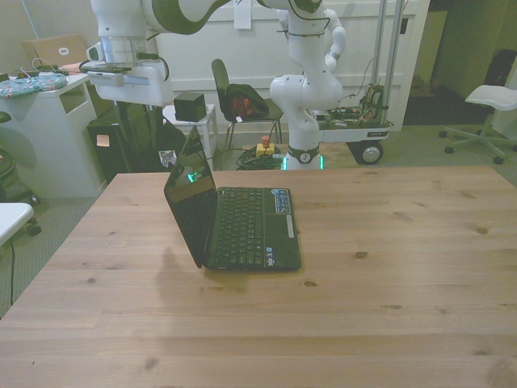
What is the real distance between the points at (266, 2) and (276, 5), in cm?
4.1
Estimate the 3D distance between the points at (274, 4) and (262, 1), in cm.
4.6
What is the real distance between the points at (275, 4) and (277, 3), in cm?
1.0
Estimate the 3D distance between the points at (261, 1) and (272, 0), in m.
0.05
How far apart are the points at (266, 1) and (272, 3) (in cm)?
2.0
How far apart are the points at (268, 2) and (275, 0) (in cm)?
3.5
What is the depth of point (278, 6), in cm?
86.5
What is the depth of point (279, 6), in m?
0.86
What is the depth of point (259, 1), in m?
0.89
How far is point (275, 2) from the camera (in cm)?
85.2
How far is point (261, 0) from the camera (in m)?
0.88
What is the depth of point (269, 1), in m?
0.86
